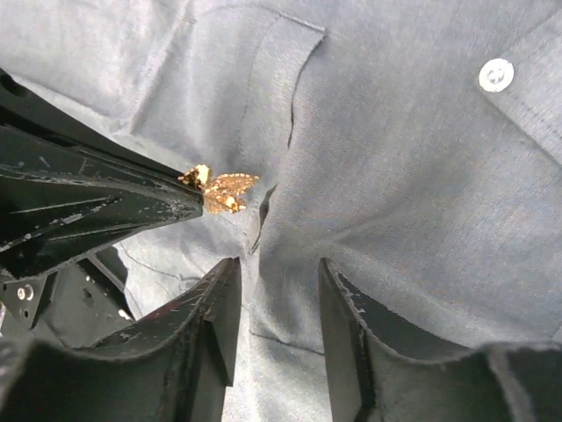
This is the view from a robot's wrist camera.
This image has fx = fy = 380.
**Question:** Would the fingers be to the left of the clothing in this picture?
A: No
B: Yes
**Answer:** B

**Question:** The clothing won't move. To reach it, does the pale button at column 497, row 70 go up or down in the image?
A: up
B: down
**Answer:** B

**Question:** What's the sideways direction that gets the gripper clear of the pale button?
A: right
B: left
**Answer:** B

